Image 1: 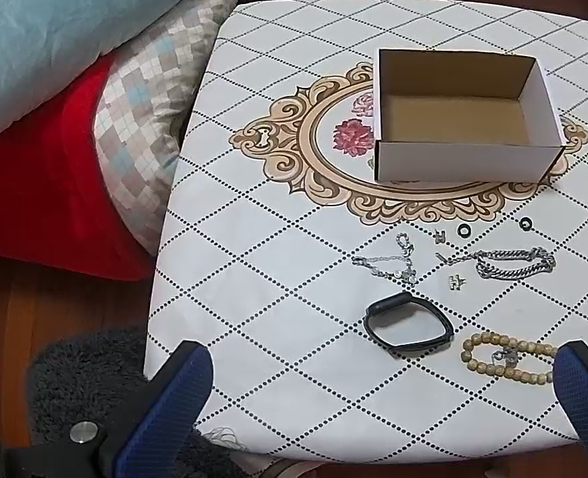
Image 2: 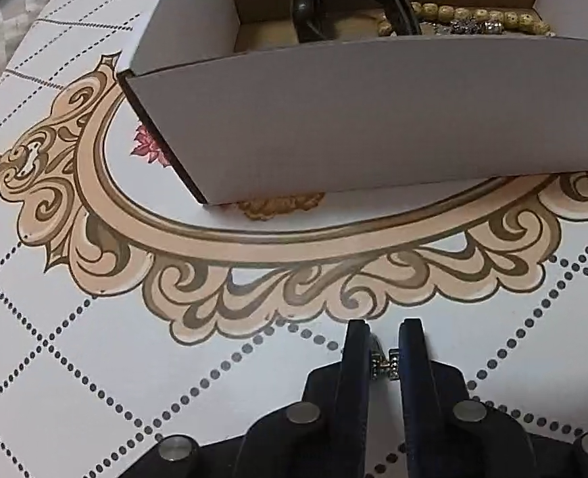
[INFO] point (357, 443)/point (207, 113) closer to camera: point (357, 443)
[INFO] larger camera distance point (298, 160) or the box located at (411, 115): point (298, 160)
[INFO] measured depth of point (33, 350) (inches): 5.9
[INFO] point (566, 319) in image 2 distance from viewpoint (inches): 4.5
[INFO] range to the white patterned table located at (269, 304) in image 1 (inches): 14.6
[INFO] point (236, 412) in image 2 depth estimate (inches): 4.9
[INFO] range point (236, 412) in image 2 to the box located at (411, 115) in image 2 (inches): 4.2
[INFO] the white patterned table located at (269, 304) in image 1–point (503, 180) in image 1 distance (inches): 10.1
